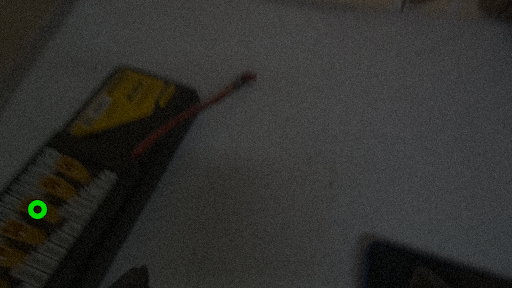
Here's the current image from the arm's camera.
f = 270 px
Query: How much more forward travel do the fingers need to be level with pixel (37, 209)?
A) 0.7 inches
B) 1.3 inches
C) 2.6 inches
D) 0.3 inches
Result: C) 2.6 inches
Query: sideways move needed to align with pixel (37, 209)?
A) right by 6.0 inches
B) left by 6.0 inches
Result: B) left by 6.0 inches
